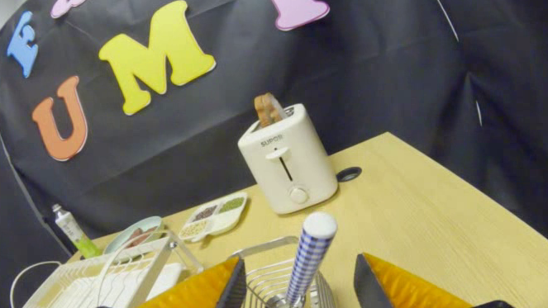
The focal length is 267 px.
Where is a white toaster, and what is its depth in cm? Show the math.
Pixel: (286, 159)
Edge pixels: (254, 178), (321, 145)
Span in pixels = √((321 - 254)² + (178 - 145)²) = 75 px
Physical span ≈ 11.8 cm
Depth = focal length × physical span / span in pixels = 267 × 11.8 / 75 = 42.0 cm
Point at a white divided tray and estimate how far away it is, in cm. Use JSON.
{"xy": [214, 218], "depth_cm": 51.5}
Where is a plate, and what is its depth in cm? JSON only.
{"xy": [135, 235], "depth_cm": 59.0}
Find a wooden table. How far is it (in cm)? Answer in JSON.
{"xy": [466, 241], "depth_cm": 20.9}
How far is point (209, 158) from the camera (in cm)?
72.4
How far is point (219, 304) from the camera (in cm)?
9.4
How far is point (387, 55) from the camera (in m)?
0.654
